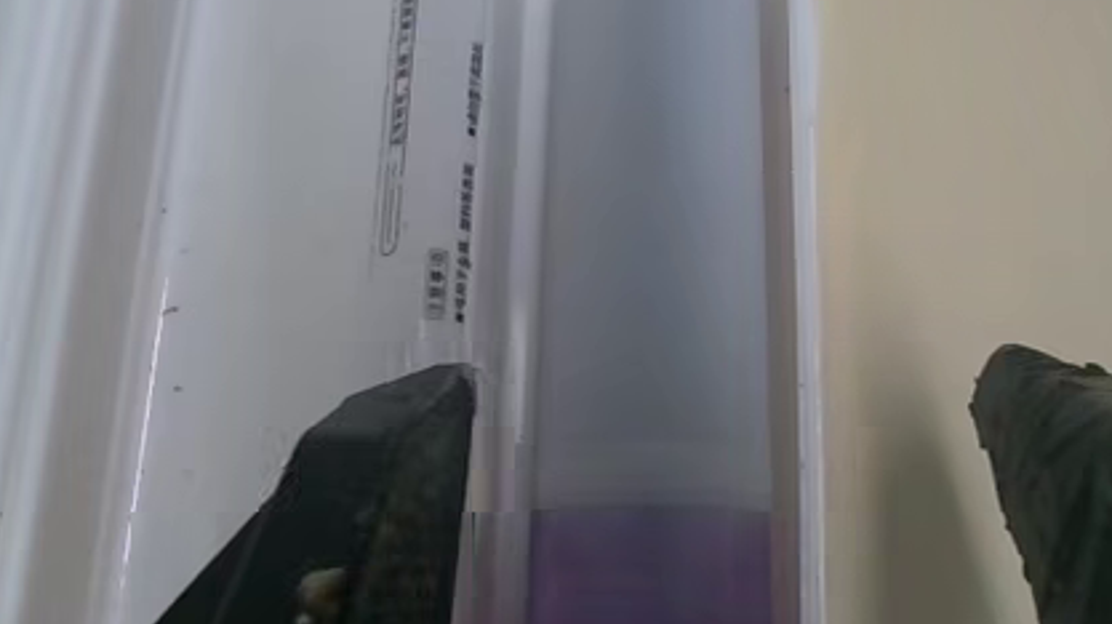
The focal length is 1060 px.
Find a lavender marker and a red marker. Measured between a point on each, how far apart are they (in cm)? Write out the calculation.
Lavender marker: pixel (646, 537), depth ~ 11.5 cm
Red marker: pixel (438, 110), depth ~ 13.2 cm
Offset across the image ~ 5.6 cm
Depth offset = 13.2 - 11.5 = 1.7 cm
Total distance = sqrt(offset across the image**2 + depth offset**2) = sqrt(5.6**2 + 1.7**2) = 5.9 cm
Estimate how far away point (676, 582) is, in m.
0.11
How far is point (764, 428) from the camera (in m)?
0.12
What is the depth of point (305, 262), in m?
0.14
